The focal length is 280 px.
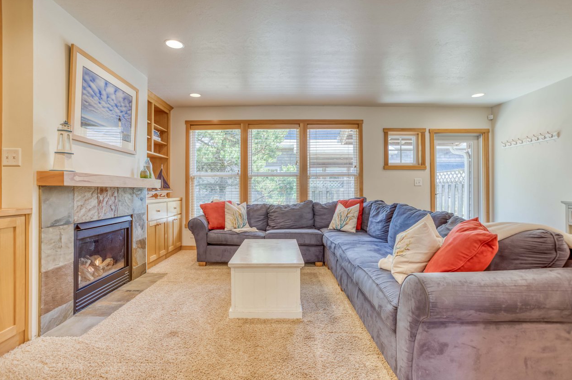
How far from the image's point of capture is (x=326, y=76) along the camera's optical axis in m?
3.41

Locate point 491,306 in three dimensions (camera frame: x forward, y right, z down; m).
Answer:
(1.20, 0.87, 0.49)

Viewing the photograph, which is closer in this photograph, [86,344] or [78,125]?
[86,344]

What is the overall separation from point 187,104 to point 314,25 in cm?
290

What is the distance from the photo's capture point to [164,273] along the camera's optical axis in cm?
339

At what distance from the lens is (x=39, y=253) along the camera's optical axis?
193cm

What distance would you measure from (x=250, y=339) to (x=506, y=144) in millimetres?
4810

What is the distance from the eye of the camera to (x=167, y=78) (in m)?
3.47

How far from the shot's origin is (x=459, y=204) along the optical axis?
16.1 feet

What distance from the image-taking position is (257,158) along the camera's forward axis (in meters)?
4.70

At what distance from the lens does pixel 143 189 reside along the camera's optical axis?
11.1ft

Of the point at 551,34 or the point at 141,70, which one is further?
the point at 141,70

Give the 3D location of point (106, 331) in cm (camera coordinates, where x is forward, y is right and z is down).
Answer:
(199, -127, 100)

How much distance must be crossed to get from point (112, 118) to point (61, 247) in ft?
4.25

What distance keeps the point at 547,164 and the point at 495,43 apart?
84.6 inches

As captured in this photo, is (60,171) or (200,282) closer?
(60,171)

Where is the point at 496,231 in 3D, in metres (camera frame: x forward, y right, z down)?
(1.51, 1.13, 0.22)

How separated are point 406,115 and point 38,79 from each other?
471cm

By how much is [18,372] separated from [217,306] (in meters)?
1.23

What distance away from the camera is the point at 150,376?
4.91ft

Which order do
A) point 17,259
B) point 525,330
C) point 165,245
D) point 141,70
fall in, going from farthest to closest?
1. point 165,245
2. point 141,70
3. point 17,259
4. point 525,330

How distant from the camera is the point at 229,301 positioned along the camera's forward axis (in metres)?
2.51

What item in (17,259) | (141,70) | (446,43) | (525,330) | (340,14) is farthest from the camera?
(141,70)
